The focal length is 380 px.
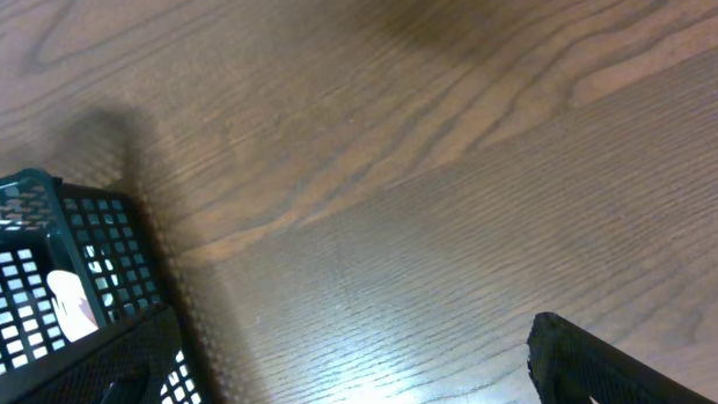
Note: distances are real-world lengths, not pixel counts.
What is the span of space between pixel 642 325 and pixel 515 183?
13.0 cm

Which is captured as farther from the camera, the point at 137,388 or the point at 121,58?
the point at 121,58

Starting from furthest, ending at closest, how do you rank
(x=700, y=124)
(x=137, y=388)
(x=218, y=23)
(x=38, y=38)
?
1. (x=38, y=38)
2. (x=218, y=23)
3. (x=700, y=124)
4. (x=137, y=388)

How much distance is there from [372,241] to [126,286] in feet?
0.615

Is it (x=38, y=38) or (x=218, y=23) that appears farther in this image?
(x=38, y=38)

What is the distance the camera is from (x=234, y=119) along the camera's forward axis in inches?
12.28

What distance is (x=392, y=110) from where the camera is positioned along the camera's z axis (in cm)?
29.0

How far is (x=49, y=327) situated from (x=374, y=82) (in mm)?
344

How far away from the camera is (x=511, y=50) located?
274mm

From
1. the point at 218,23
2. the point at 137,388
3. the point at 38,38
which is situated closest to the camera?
the point at 137,388

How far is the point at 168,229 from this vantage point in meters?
0.324

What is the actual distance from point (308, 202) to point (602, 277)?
0.727 ft

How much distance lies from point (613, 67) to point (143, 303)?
38.4 centimetres

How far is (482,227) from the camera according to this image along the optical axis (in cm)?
28.0

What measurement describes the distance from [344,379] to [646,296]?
22.7 cm

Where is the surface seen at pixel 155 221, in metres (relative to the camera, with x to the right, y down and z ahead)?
(-0.179, 0.017, 0.326)

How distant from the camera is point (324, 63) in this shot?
0.978ft

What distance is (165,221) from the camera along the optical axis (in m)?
0.325

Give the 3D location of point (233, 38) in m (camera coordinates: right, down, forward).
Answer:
(-0.106, -0.137, 0.311)

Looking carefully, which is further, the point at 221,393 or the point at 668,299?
the point at 221,393

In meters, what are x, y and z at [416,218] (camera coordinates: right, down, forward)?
(0.043, 0.012, 0.288)

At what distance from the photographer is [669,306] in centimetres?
26.0

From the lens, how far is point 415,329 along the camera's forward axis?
290 mm
